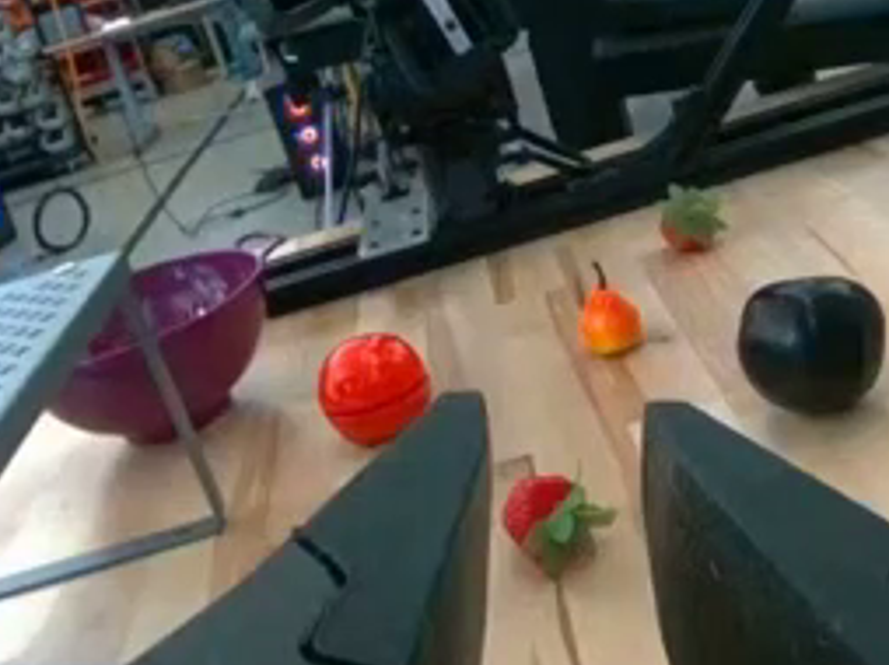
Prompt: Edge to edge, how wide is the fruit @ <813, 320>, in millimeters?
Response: 57 millimeters

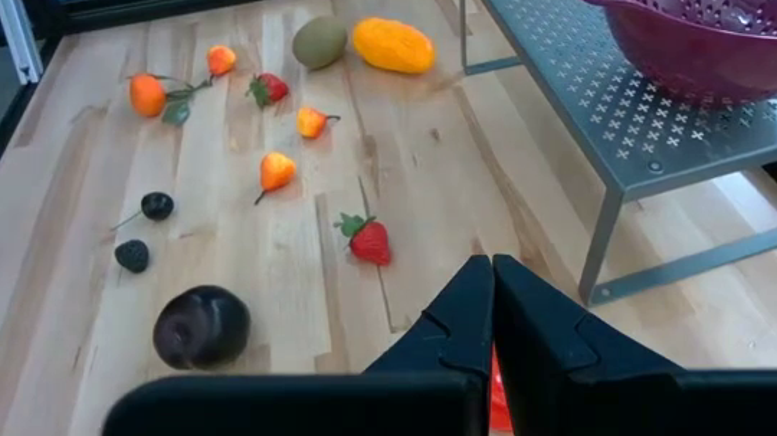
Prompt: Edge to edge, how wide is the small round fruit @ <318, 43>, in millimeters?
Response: 67 millimeters

